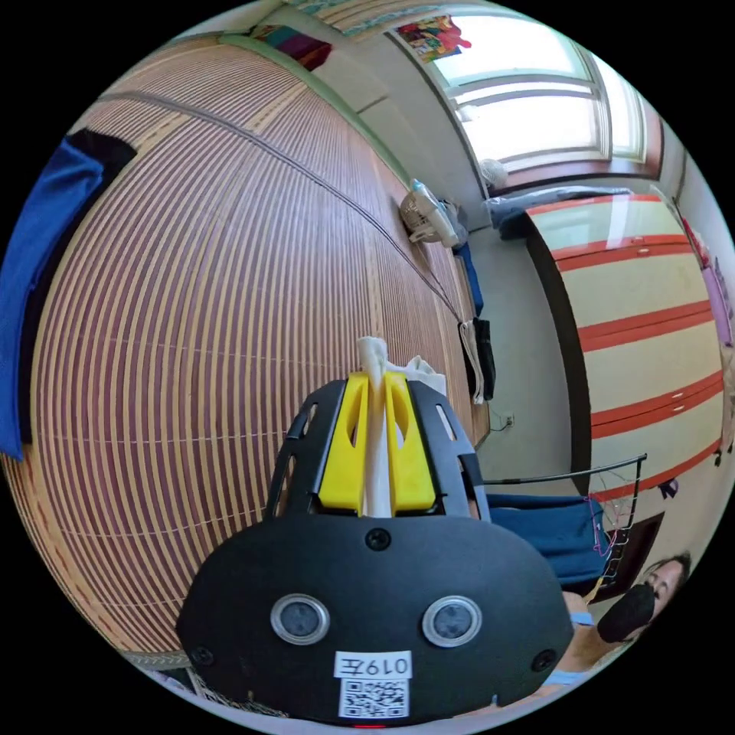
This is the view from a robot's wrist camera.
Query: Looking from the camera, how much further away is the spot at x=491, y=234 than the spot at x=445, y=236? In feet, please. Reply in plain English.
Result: The extra depth of the spot at x=491, y=234 over the spot at x=445, y=236 is 5.1 ft.
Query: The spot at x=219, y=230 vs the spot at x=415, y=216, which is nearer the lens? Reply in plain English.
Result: Between the spot at x=219, y=230 and the spot at x=415, y=216, the one closer to the camera is the spot at x=219, y=230.
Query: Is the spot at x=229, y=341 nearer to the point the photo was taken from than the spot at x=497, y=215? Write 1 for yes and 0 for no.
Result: 1
